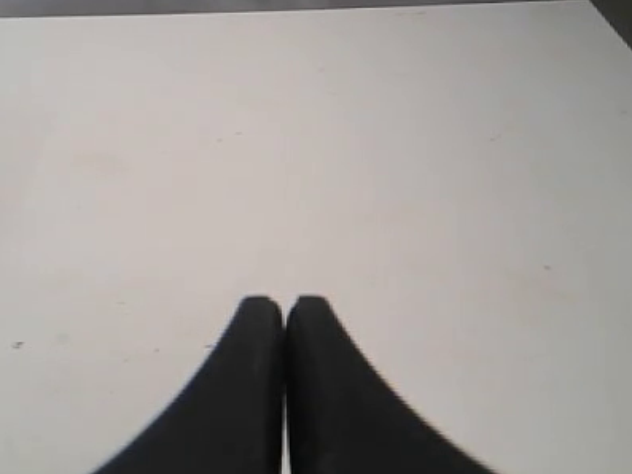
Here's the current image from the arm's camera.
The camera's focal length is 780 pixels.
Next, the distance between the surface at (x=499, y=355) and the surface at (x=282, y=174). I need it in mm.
176 mm
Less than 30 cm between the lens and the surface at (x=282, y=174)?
No
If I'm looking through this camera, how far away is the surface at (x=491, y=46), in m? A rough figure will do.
0.61 m
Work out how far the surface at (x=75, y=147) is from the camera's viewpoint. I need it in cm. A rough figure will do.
50 cm
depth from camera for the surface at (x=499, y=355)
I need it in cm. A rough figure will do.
37 cm
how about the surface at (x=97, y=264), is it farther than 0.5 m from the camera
No
